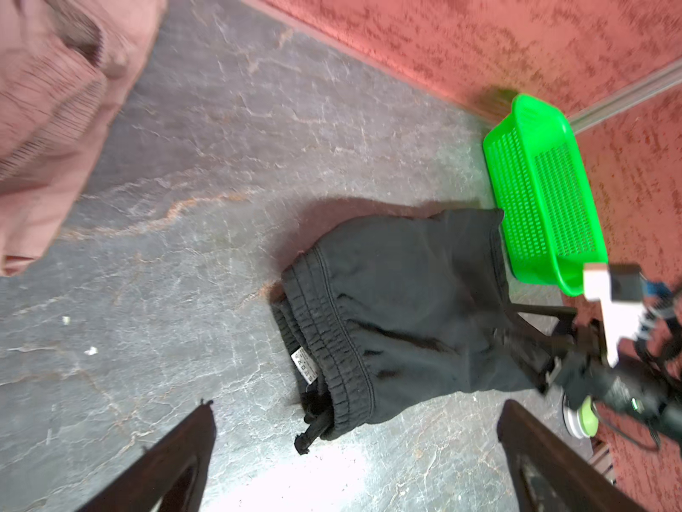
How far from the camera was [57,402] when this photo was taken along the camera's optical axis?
0.227m

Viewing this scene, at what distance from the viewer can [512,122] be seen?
533mm

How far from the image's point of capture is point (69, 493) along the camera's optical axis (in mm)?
221

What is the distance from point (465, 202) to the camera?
545 millimetres

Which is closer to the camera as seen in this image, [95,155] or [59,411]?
[59,411]

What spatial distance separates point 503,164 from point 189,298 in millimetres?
586

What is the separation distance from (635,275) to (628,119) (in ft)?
2.053

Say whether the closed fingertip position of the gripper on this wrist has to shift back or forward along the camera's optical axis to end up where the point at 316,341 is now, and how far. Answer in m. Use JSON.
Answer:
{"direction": "forward", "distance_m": 0.189}

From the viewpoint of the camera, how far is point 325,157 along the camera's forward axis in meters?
0.396

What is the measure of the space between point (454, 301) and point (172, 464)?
414 millimetres

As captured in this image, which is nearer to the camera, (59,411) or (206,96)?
(59,411)

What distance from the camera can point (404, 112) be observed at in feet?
1.643

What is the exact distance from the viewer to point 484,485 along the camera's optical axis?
1.397 feet

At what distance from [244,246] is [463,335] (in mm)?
330

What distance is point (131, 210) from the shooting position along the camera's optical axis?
273 mm

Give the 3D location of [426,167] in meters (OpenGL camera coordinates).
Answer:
(0.152, 0.146, -0.502)

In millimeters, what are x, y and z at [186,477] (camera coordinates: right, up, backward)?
(-43, -59, -85)

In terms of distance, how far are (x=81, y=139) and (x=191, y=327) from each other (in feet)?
0.583

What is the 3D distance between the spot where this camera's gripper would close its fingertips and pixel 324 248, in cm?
21.5

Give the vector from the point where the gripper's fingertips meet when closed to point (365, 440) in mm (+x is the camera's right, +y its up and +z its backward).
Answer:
(26, -156, -251)

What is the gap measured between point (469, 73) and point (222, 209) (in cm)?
52.8

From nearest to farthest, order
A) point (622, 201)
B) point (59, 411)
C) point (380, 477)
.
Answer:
1. point (59, 411)
2. point (380, 477)
3. point (622, 201)

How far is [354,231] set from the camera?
0.325m

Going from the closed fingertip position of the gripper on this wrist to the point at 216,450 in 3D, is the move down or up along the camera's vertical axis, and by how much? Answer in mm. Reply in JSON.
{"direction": "down", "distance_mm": 115}

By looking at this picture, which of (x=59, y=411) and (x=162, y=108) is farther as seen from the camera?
(x=162, y=108)

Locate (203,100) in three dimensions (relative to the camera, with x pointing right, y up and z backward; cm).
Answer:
(-15.1, 16.1, -32.6)

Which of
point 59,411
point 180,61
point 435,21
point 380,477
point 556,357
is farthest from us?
point 435,21
